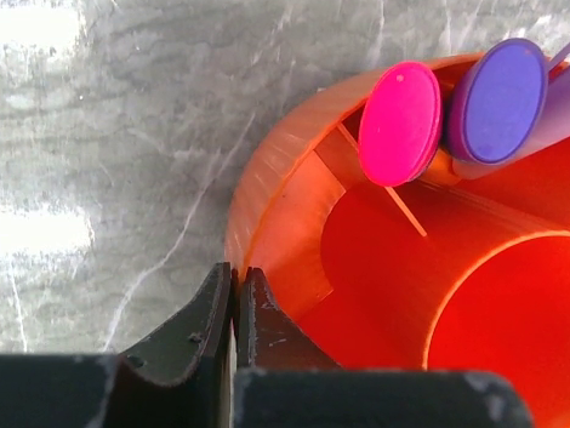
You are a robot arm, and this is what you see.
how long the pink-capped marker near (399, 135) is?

~1.1 inches

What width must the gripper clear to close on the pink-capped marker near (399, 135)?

~0.8 inches

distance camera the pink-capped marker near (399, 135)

~4.6 inches

